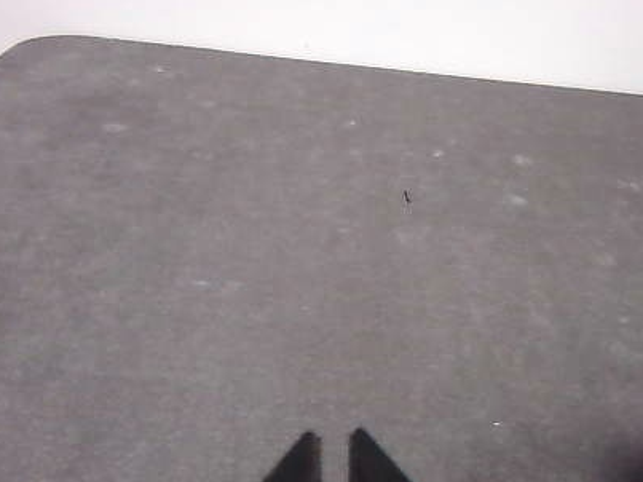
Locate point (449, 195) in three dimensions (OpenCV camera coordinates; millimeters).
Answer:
(86, -31, 488)

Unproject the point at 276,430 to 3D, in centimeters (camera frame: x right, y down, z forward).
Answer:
(-1.8, 7.6, 28.7)

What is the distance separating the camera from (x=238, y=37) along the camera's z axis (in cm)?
70.3

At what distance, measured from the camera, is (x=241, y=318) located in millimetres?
349

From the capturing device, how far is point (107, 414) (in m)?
0.286

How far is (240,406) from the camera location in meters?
0.297

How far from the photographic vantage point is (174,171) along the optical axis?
1.578ft

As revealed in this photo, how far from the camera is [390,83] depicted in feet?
2.241

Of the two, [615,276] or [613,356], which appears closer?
[613,356]

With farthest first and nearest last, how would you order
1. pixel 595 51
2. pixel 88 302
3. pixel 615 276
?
pixel 595 51, pixel 615 276, pixel 88 302

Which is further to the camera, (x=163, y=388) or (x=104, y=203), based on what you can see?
(x=104, y=203)

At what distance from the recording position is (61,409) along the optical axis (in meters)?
0.286

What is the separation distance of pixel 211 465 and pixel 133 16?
53.6cm

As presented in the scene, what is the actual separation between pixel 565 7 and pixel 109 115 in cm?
42.4

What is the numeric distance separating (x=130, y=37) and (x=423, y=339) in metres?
0.489

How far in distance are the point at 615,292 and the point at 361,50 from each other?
0.392m

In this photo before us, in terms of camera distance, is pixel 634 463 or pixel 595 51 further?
pixel 595 51

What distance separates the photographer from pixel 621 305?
0.390 m

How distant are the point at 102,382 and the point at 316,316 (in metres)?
0.106

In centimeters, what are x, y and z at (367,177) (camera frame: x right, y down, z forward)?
(3.2, -4.3, 50.1)

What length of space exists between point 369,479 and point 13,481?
0.654 ft

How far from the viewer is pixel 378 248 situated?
420mm

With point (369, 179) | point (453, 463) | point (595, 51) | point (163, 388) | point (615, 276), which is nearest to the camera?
point (453, 463)
